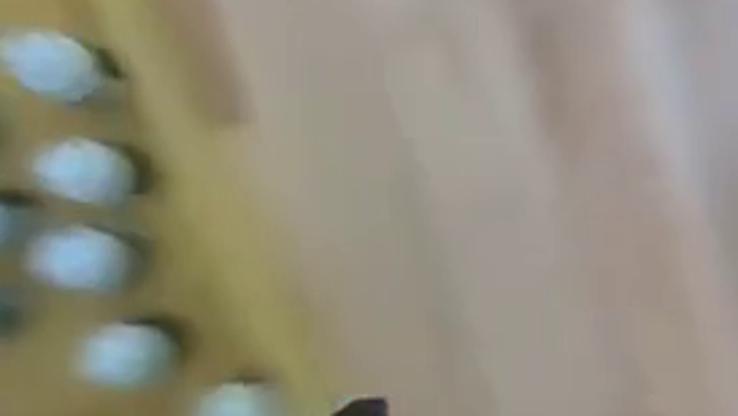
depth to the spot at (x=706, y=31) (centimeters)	27.4
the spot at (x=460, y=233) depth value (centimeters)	28.7
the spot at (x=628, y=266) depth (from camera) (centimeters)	27.9
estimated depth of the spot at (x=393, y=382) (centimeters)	29.0
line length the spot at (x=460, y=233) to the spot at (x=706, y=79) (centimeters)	9.4
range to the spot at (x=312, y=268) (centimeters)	29.4
